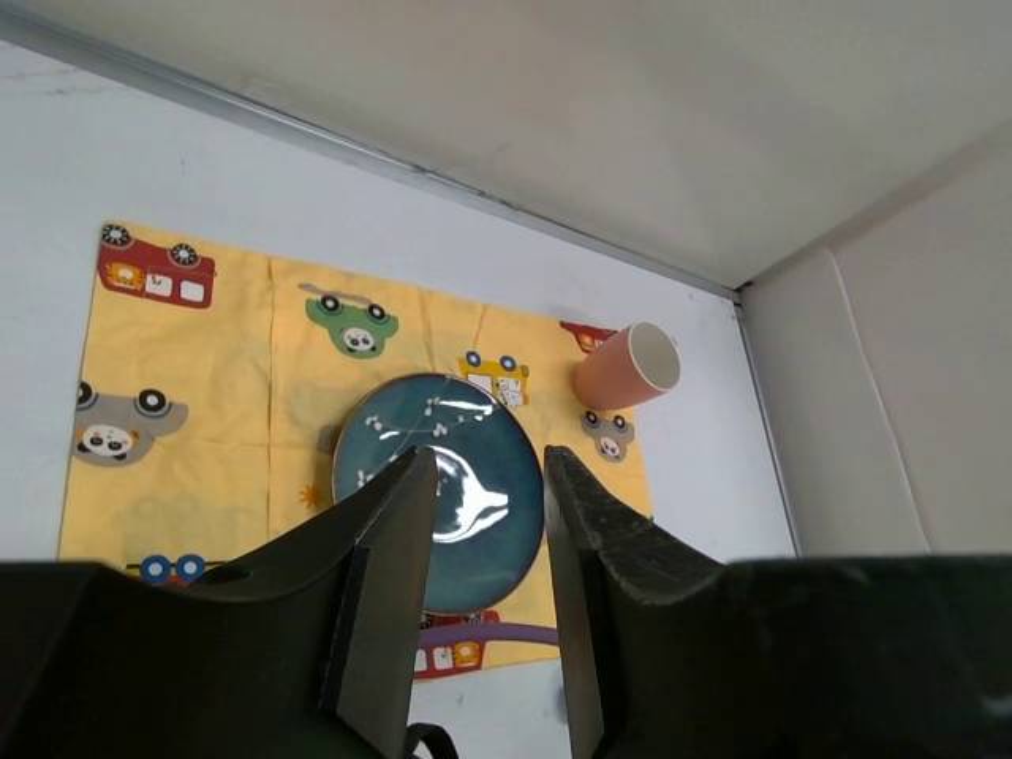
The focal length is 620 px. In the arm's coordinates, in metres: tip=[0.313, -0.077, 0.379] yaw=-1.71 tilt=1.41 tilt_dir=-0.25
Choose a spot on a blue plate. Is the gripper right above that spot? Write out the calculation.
Blue plate: pixel (490, 514)
Going straight down, the gripper lands at: (194, 618)
Error right in the image ≈ 0.231 m
Error up in the image ≈ 0.106 m
Image right, in the arm's axes = (cos(yaw), sin(yaw)) = (cos(-1.71), sin(-1.71)) = (-0.139, -0.990)
Image up, in the arm's axes = (-sin(yaw), cos(yaw)) = (0.990, -0.139)
Move = error right × image right + error up × image up = 0.231 × (-0.139, -0.990) + 0.106 × (0.990, -0.139) = (0.073, -0.243) m
Goal = tip + move = (0.313, -0.077) + (0.073, -0.243) = (0.386, -0.320) m
Length of the move = √(0.073² + (-0.243)²) = 0.254 m
Lined up (within 0.02 m)? 0.254 ≥ 0.02, so no
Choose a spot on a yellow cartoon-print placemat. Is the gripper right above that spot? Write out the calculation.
Yellow cartoon-print placemat: pixel (230, 356)
Going straight down, the gripper lands at: (194, 618)
Error right in the image ≈ -0.016 m (as if seen from straight overhead; perspective puts the point's pixel right of the landing spot)
Error up in the image ≈ 0.197 m
Image right, in the arm's axes = (cos(yaw), sin(yaw)) = (cos(-1.71), sin(-1.71)) = (-0.139, -0.990)
Image up, in the arm's axes = (-sin(yaw), cos(yaw)) = (0.990, -0.139)
Move = error right × image right + error up × image up = -0.016 × (-0.139, -0.990) + 0.197 × (0.990, -0.139) = (0.197, -0.012) m
Goal = tip + move = (0.313, -0.077) + (0.197, -0.012) = (0.510, -0.089) m
Length of the move = √(0.197² + (-0.012)²) = 0.197 m
Lined up (within 0.02 m)? 0.197 ≥ 0.02, so no
